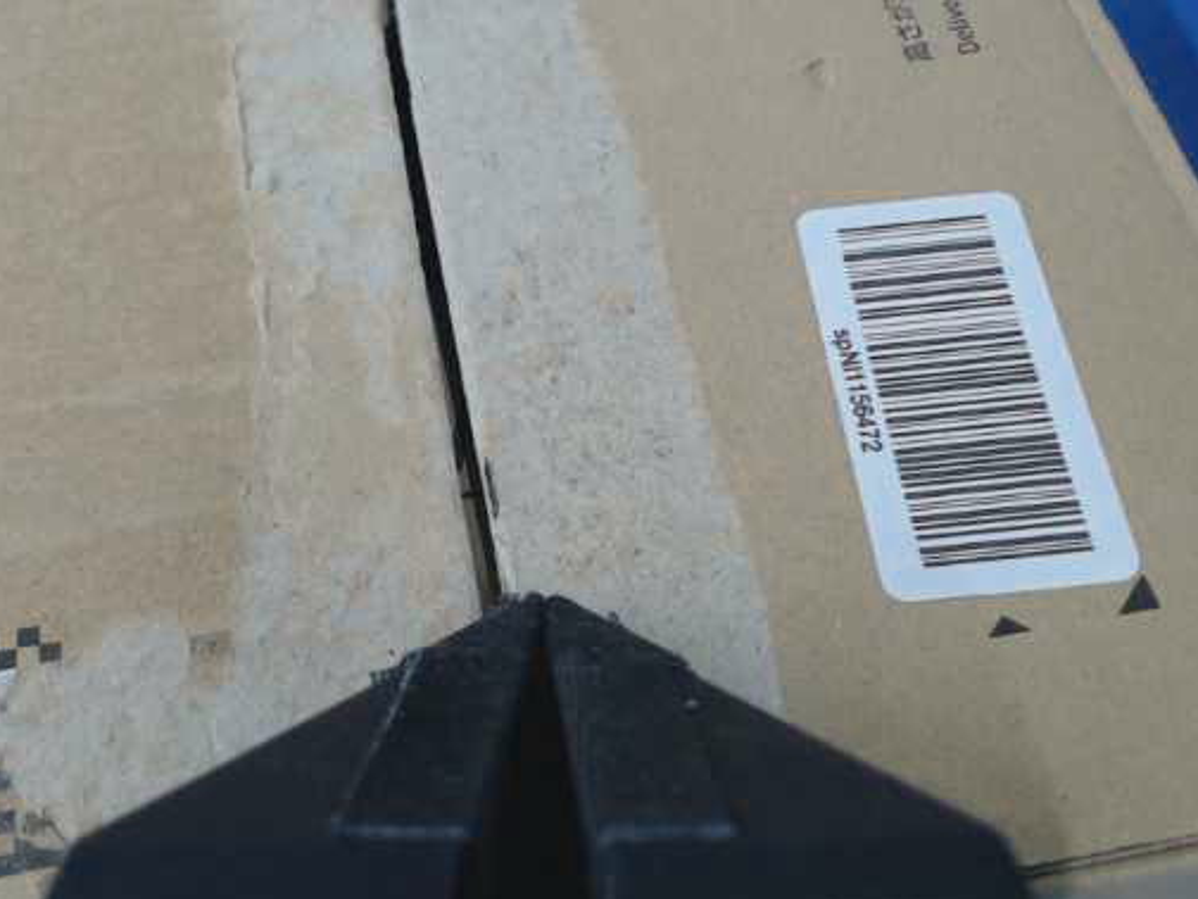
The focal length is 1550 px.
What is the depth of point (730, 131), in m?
0.202
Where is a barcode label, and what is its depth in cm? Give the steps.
Pixel: (990, 493)
Endpoints: (845, 424), (1074, 369)
Size in pixels = sqrt((1074 - 845)^2 + (424 - 369)^2) = 236 px
Actual size ≈ 2.8 cm
Depth = focal length * actual size / size in pixels = 1550 * 2.8 / 236 = 18.4 cm
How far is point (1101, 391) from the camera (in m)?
0.179
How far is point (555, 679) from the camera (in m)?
0.138
